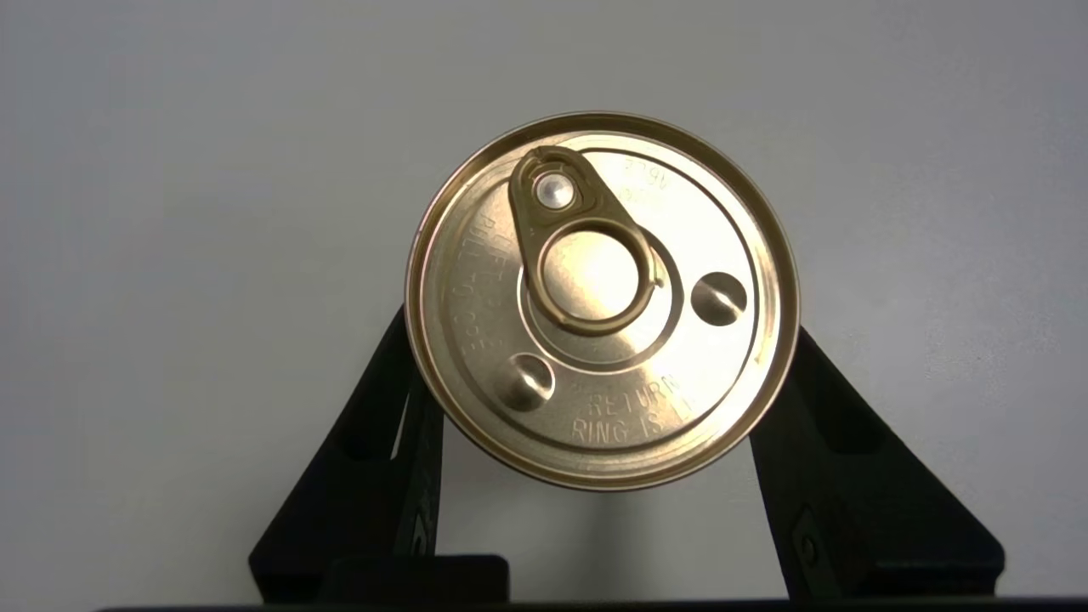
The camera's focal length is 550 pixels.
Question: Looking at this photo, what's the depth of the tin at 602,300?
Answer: 9.2cm

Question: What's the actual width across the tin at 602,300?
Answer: 6.8cm

